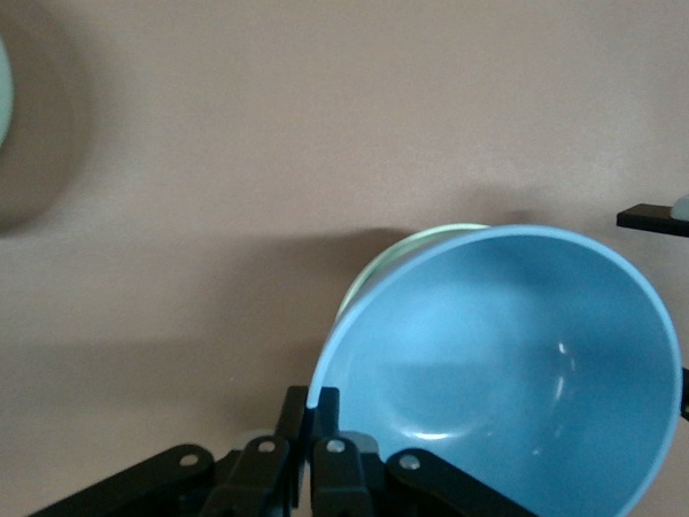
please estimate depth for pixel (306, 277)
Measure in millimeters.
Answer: Roughly 260 mm from the viewpoint.
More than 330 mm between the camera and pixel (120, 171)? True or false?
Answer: False.
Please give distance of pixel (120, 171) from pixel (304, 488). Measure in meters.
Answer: It comes to 0.204 m.
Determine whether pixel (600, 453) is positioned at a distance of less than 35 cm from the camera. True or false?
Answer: True.
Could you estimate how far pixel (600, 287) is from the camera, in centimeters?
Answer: Maybe 15.6 cm.
